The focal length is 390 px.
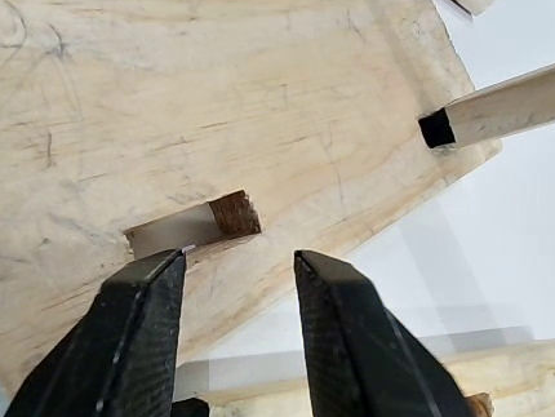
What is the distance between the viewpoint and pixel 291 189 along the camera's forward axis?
0.14 meters

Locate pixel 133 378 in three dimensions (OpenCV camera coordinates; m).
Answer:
(-0.022, 0.027, 0.058)

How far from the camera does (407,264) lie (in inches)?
7.11

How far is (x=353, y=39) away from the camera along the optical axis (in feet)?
0.58

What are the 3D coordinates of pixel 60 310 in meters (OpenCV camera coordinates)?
(-0.051, 0.024, 0.086)

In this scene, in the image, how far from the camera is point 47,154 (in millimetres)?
94

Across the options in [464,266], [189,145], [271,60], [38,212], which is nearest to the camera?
[38,212]

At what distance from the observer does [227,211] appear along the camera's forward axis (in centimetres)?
12.5

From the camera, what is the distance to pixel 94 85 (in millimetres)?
107

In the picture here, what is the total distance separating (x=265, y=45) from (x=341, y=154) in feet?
0.16

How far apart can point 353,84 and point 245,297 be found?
0.337ft

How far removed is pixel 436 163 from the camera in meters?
0.19

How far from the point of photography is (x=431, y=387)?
5.8cm

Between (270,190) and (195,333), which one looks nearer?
(195,333)

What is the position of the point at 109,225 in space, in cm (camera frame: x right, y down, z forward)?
(-4.3, 0.4, 9.7)

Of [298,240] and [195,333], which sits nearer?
[195,333]

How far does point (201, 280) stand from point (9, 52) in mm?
76

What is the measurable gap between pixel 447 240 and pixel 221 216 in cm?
12.9

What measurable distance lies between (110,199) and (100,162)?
1.0 cm

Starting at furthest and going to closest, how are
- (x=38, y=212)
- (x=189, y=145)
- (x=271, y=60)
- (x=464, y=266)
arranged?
(x=464, y=266), (x=271, y=60), (x=189, y=145), (x=38, y=212)

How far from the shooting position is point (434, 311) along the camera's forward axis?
18.4 centimetres

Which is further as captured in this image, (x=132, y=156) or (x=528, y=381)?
(x=528, y=381)
